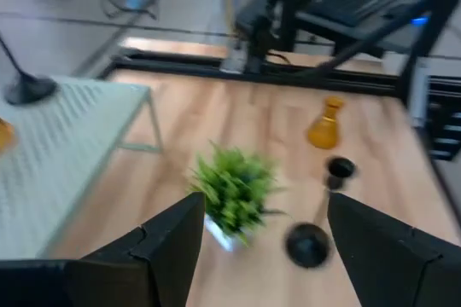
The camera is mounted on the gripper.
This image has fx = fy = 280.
> If only the left half of the picture were kept, would the part of the tall black holder at 30,89 be cropped out?
no
> Would lifting the tall black holder at 30,89 straight up in the picture leave it on the right side of the image?
no
